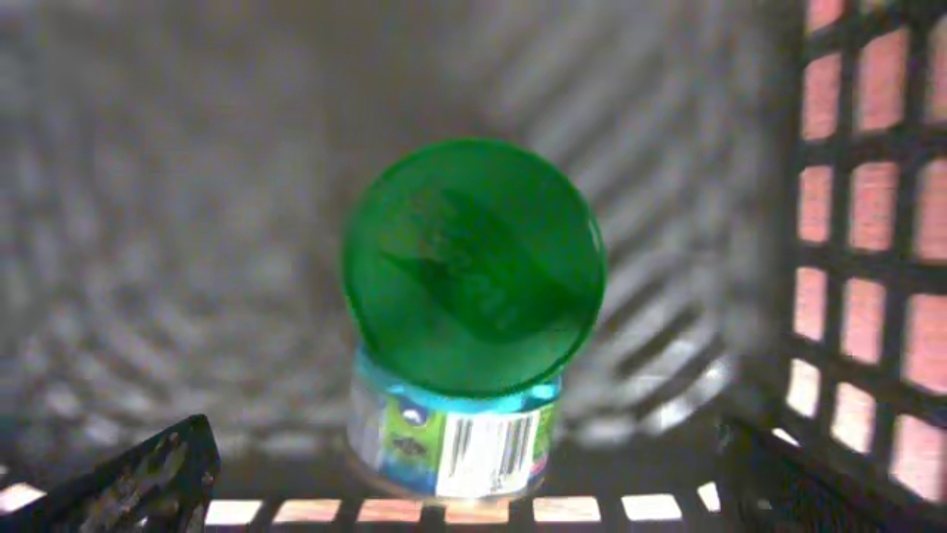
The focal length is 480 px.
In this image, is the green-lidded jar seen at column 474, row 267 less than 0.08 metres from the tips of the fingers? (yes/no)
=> yes
